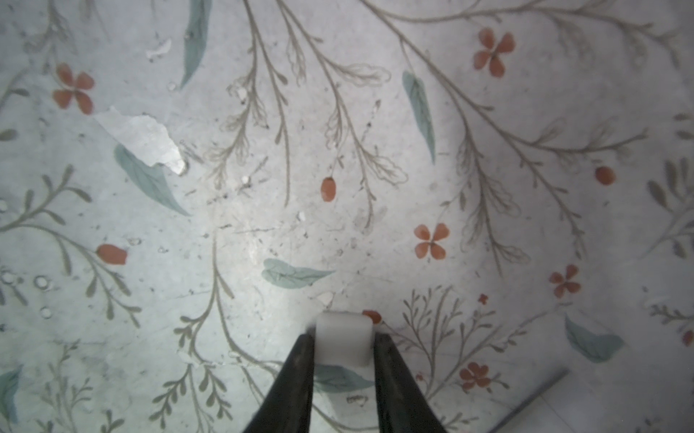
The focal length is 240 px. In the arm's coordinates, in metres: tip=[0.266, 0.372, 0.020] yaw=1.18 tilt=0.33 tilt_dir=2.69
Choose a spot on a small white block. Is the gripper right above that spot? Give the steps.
Small white block: at (343, 330)
Where the gripper would land: (345, 350)
Offset right in the picture ≈ -0.002 m
Offset up in the picture ≈ 0.009 m
Picture right, in the arm's axes = (cos(yaw), sin(yaw)) = (cos(1.18), sin(1.18)) = (0.381, 0.925)
Picture up, in the arm's axes = (-sin(yaw), cos(yaw)) = (-0.925, 0.381)
Move = offset right × picture right + offset up × picture up = -0.002 × (0.381, 0.925) + 0.009 × (-0.925, 0.381) = (-0.009, 0.002) m
Goal = tip + move = (0.266, 0.372) + (-0.009, 0.002) = (0.257, 0.374) m
Length of the move = √((-0.009)² + 0.002²) = 0.009 m
Lined up (within 0.02 m)? 0.009 < 0.02, so yes
